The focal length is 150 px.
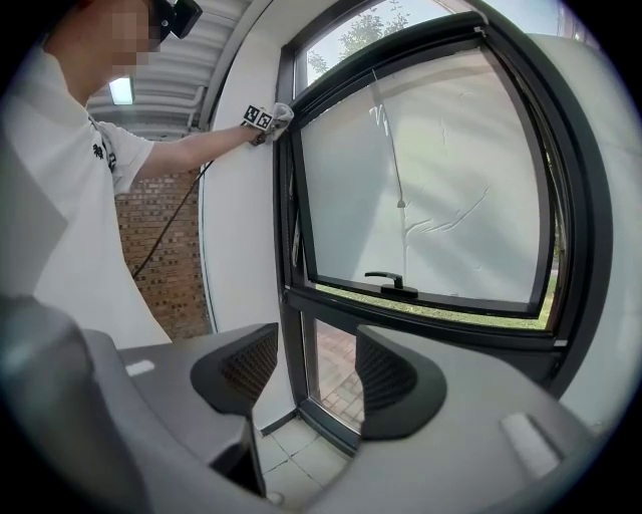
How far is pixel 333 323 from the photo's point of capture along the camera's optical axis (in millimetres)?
451

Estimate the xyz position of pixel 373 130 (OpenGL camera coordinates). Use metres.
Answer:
(0.165, 0.382, -0.382)

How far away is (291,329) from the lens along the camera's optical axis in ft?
2.180

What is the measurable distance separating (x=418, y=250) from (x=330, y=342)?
1.544 metres

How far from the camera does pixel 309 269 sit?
65.4 centimetres

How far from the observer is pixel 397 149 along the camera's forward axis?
13.92 inches

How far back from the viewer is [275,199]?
585mm

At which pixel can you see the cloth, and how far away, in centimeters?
[283,114], 46.5 centimeters

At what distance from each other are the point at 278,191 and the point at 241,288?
41.3 centimetres

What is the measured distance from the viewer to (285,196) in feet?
1.863

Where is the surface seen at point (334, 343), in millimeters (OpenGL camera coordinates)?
(153, -992, -1514)

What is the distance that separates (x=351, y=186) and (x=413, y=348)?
1.669ft

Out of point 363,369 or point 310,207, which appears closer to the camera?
point 363,369

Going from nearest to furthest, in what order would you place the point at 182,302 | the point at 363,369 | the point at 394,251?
the point at 363,369
the point at 394,251
the point at 182,302

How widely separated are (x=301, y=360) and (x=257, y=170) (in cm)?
94.4

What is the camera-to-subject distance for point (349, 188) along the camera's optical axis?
48.9 cm

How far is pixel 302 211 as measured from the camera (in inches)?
24.15

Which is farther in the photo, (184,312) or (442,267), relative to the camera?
(184,312)
